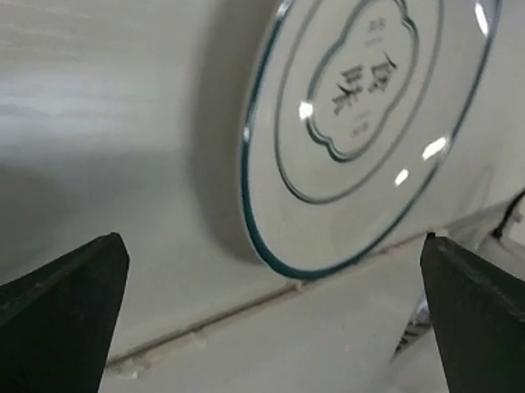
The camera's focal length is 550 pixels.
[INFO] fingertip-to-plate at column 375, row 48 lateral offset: 42 millimeters right
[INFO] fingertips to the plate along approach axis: 108 millimeters
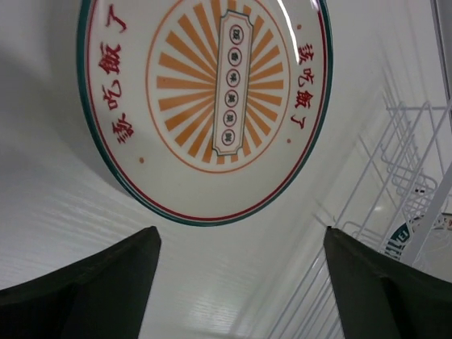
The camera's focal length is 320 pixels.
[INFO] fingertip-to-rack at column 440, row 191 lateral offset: 179 millimeters right
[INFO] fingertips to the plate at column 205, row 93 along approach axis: 106 millimeters
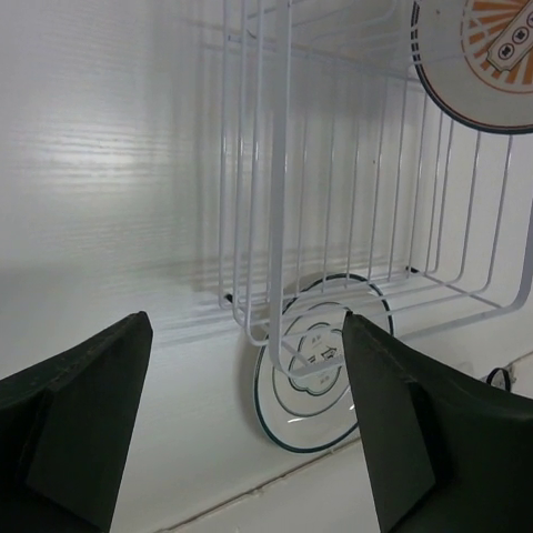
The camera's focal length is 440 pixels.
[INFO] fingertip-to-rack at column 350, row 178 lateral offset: 91 millimeters right
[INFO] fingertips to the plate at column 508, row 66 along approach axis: 255 millimeters
